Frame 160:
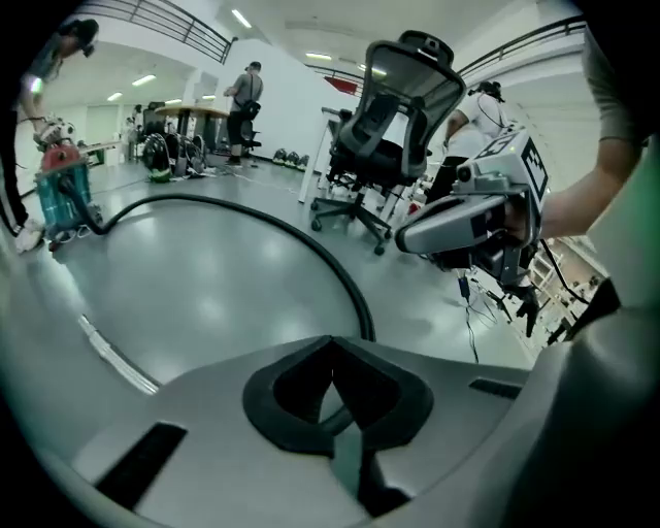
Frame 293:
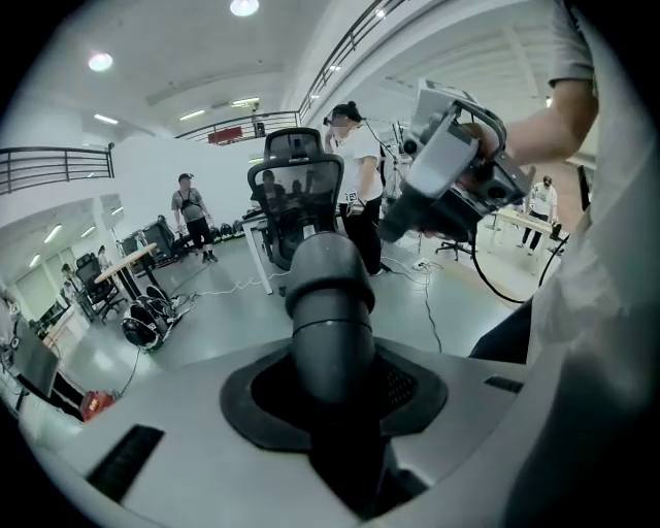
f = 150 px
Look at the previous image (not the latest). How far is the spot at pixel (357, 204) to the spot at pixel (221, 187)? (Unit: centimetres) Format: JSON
{"result_cm": 113.0}
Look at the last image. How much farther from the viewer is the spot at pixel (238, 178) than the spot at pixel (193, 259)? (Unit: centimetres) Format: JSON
{"result_cm": 71.2}
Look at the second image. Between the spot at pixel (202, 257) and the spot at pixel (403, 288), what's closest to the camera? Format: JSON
{"result": "spot at pixel (403, 288)"}
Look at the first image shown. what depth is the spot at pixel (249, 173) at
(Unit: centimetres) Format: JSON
{"result_cm": 183.1}
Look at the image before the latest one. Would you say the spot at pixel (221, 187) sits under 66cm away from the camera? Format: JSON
{"result": false}
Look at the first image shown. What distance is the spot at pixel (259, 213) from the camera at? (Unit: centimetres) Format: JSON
{"result_cm": 80.8}
